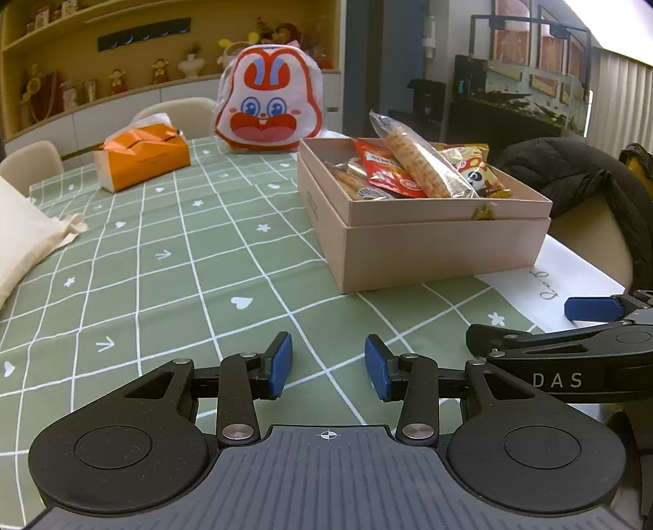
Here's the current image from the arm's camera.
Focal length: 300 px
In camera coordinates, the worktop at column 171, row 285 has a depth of 0.210 metres.
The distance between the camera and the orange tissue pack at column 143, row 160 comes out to 0.393 metres.
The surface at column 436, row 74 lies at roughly 1.867 metres from the camera.
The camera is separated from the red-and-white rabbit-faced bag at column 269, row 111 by 0.480 metres.
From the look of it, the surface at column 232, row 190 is 0.369 metres from the camera.
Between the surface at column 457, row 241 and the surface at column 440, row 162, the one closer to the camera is the surface at column 457, row 241.
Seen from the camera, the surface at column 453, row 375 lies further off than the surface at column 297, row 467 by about 0.043 metres.
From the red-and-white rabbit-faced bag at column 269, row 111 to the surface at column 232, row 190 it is 0.210 metres.
